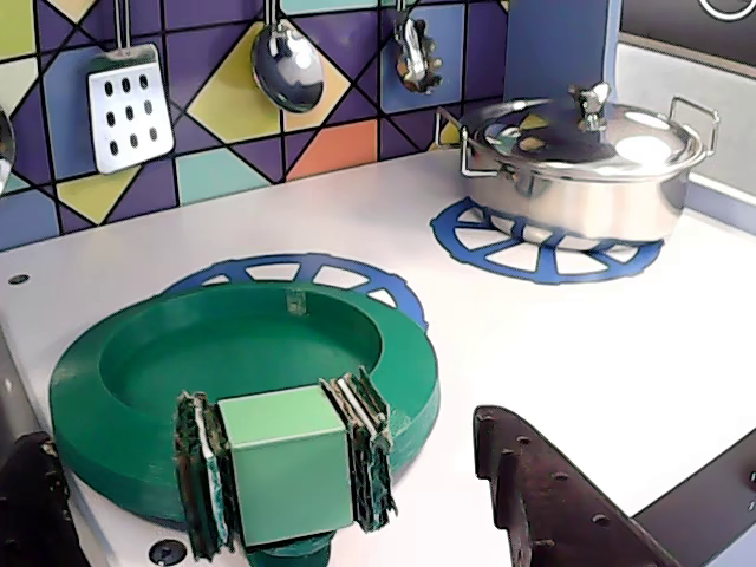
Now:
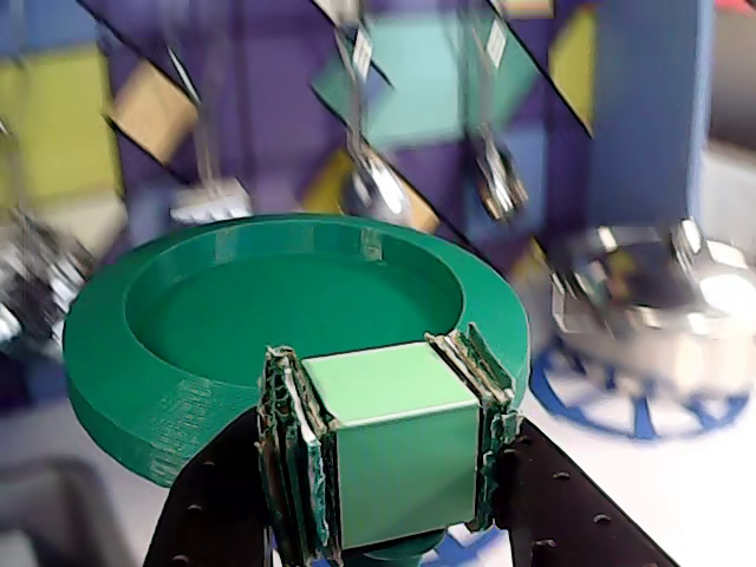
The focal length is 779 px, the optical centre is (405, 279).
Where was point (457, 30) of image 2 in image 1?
out of view
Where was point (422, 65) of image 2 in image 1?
out of view
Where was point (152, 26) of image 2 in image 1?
out of view
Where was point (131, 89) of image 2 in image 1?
out of view
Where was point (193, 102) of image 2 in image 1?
out of view
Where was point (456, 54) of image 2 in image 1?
out of view
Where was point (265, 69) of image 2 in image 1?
out of view
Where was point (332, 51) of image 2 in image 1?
out of view
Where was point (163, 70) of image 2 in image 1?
out of view
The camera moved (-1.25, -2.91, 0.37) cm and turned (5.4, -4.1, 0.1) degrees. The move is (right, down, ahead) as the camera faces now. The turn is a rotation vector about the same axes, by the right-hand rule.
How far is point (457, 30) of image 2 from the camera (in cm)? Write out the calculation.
Match in image 1: out of view, so can't triangulate
Depth ≈ 40.9 cm
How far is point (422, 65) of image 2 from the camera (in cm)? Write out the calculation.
Match in image 1: out of view, so can't triangulate
Depth ≈ 40.7 cm
